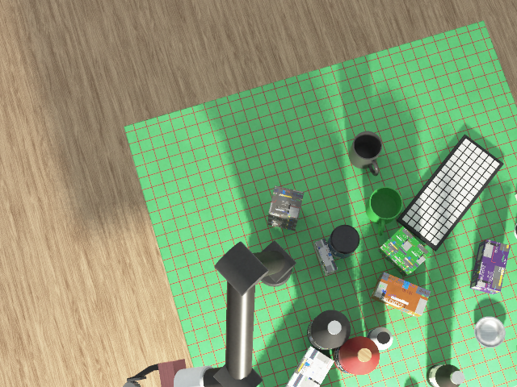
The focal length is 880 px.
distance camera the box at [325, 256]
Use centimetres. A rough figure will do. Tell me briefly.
Looks like 224 cm.
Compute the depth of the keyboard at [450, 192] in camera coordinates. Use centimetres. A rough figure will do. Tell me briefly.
Approximately 233 cm.
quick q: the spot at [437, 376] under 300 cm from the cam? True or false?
True.
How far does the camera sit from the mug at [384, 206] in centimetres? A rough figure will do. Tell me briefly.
Looks like 233 cm.
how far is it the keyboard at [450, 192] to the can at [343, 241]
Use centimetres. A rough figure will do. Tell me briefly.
Roughly 34 cm in a straight line.
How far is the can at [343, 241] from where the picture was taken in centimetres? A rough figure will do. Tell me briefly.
I'd say 221 cm.
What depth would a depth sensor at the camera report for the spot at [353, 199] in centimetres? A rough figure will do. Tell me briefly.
It's about 234 cm away.
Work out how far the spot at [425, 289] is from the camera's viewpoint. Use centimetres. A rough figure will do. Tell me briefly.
Somewhere near 222 cm.
